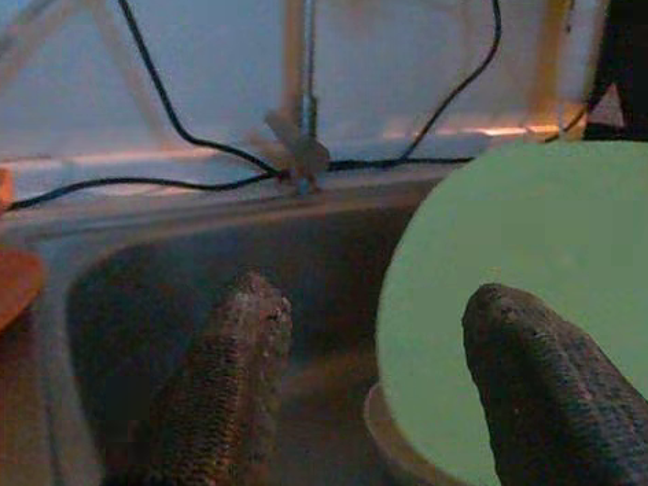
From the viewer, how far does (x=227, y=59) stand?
508 millimetres

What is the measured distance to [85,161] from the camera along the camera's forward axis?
48.8 centimetres

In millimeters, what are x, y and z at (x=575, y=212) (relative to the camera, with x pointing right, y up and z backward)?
(143, 17, -316)

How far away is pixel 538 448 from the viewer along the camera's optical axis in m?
0.068

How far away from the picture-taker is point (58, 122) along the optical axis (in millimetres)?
468

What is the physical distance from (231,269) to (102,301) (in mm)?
118

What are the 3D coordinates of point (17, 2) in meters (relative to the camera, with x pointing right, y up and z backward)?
(-0.226, 0.177, -0.417)

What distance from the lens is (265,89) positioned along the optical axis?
535 millimetres

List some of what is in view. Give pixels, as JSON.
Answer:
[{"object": "pale dish", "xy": [413, 466]}]

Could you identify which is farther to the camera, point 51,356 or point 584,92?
point 584,92

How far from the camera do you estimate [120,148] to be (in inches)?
19.71

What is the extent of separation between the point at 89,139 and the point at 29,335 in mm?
240

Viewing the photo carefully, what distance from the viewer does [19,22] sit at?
42.3 cm

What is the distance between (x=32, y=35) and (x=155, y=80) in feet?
0.331

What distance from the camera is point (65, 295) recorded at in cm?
34.5

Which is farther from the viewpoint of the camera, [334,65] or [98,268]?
[334,65]

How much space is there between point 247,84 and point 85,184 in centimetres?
17.2
